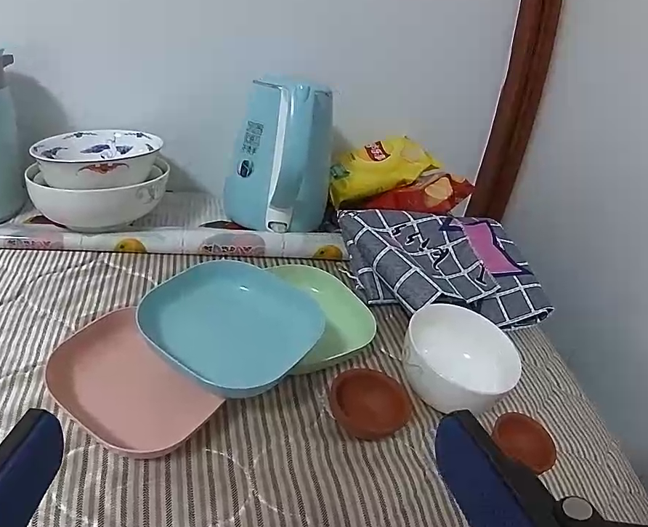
Quick sanity check: pixel (299, 112) more than 300 millimetres out from the camera? Reply YES or NO.
YES
Depth reading at pixel (516, 181) in mm? No need to be exact.
779 millimetres
For this image, determine the depth of pixel (119, 367). Measure in mm. No need to be exact.
345 millimetres
Estimate the camera's range to pixel (574, 488). Measure in mm. No need to be exact.
345 millimetres
How far into the scene is pixel (447, 75), counting from the camera in mm? No need to be exact.
702 millimetres
